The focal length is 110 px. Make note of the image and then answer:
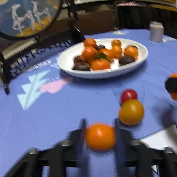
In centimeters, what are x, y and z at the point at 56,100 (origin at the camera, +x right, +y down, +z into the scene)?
(-6.8, 2.4, 22.6)

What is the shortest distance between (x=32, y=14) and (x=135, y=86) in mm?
433

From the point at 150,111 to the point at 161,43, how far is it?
0.396m

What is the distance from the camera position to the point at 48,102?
0.226 m

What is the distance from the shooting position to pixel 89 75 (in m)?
0.217

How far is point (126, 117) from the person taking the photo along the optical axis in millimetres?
133

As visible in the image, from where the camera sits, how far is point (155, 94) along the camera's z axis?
181 mm

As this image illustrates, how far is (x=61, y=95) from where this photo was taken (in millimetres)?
234

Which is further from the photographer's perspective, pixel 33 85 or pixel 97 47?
pixel 97 47

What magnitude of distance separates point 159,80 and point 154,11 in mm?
1176

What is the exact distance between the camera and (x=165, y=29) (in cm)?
95.1

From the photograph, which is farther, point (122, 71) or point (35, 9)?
point (35, 9)

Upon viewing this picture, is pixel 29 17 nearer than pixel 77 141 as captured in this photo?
No

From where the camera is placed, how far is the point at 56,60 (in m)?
0.404

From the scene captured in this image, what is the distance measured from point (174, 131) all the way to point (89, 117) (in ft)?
0.458

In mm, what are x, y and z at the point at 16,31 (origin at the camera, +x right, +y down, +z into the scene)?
(-273, -211, 307)

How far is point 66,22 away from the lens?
997 mm
